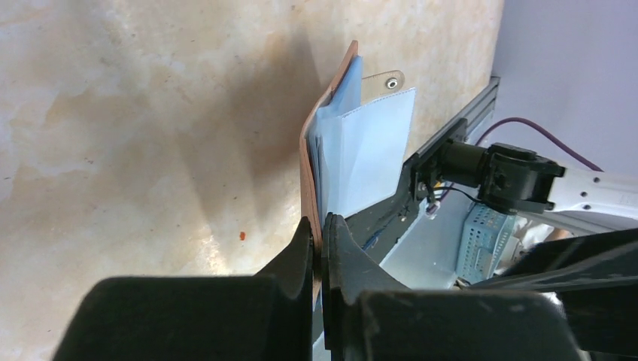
What depth does the camera see the point at <423, 63> at? Give it in cm. Leave out the unit. Answer: 38.0
From the camera's point of view, which is nearer: the point at <417, 271> or the point at <222, 116>? Answer: point at <222, 116>
What's the camera depth reading for the point at <77, 235>? Give it in cm. Leave out the unit. Answer: 14.6
If I'm looking through this camera, how far away is the point at <38, 318>? Give it in cm. Leave out the unit. Answer: 14.4
Where along the depth axis is the point at <135, 98>, counting from the camera? Give it in cm. Leave out the unit. Answer: 14.9
